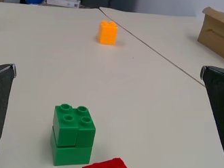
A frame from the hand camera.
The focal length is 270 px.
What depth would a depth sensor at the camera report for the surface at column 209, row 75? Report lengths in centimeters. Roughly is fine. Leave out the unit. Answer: 10
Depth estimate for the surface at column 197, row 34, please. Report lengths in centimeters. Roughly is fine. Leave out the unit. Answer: 74
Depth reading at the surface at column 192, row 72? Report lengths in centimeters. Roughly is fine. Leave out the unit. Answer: 48
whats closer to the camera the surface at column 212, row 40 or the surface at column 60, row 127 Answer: surface at column 60, row 127
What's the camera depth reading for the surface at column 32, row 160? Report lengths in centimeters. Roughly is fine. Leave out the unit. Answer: 23
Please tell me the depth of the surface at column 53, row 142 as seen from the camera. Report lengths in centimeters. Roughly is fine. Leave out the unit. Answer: 23
